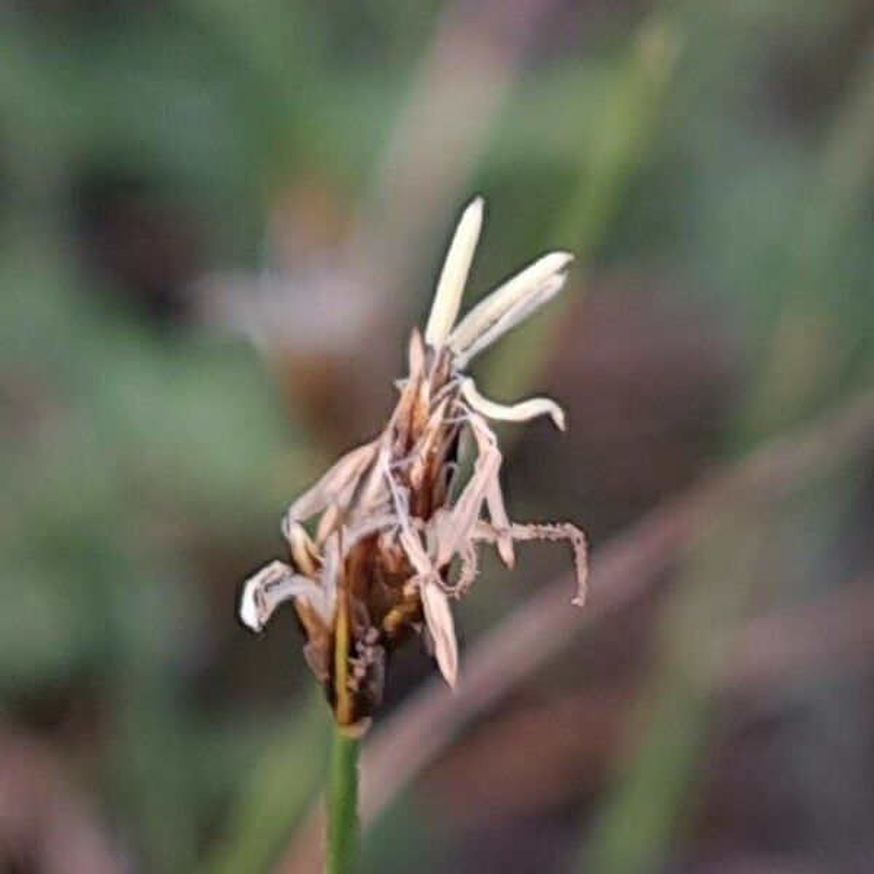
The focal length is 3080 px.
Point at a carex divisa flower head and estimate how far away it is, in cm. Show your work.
Location: (410, 500)
Edge pixels: (335, 718), (545, 255)
Size in pixels = √((545 − 335)² + (718 − 255)²) = 508 px
Real size ≈ 1.4 cm
Distance = focal length × real size / size in pixels = 3080 × 1.4 / 508 = 8.5 cm
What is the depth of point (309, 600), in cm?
8.8
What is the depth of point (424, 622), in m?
0.087
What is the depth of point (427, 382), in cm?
8.9
